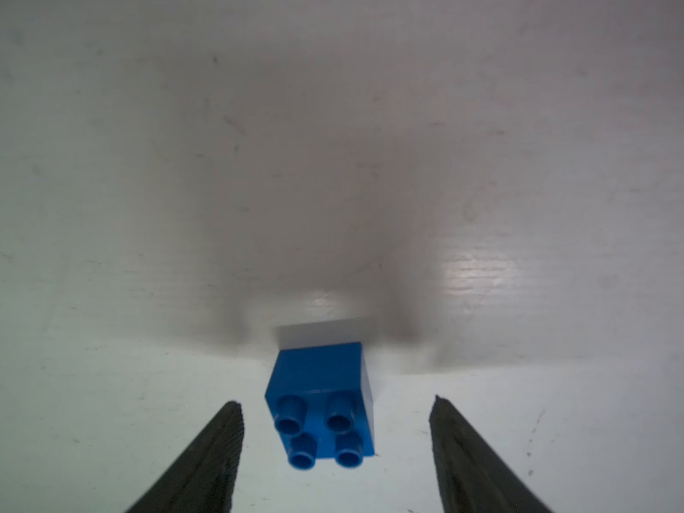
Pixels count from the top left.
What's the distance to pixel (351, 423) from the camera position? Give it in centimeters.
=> 8.8
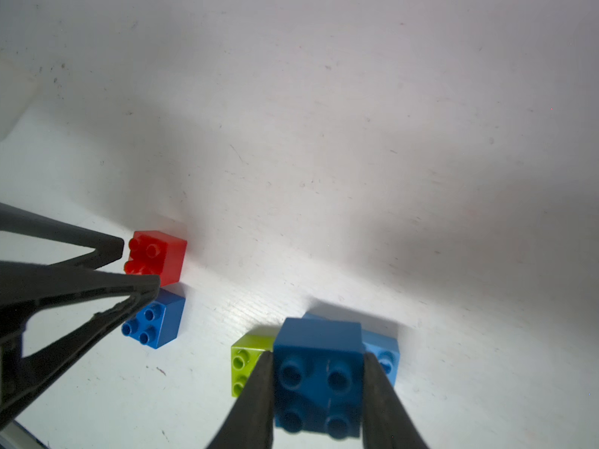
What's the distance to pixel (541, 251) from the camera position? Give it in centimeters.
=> 14.0
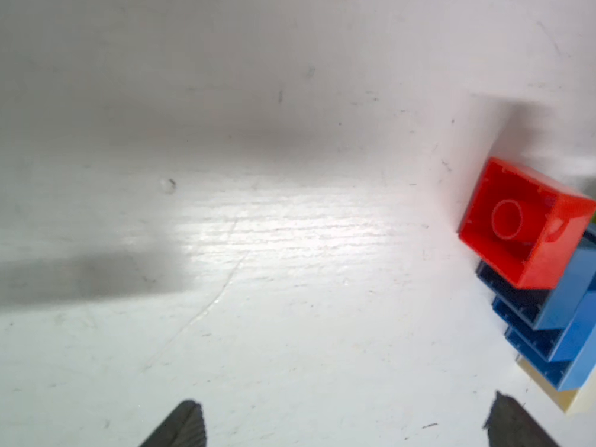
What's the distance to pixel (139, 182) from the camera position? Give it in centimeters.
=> 10.4
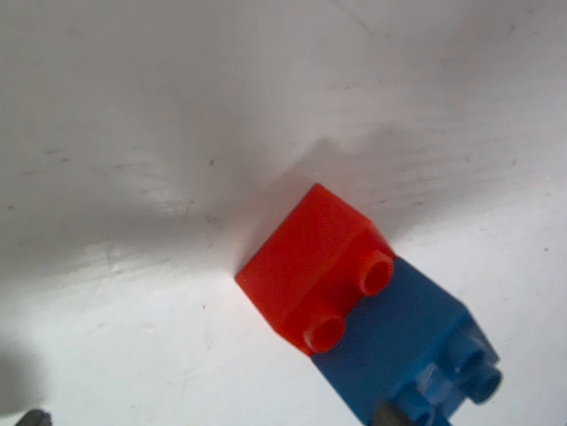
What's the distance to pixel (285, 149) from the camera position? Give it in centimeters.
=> 10.2
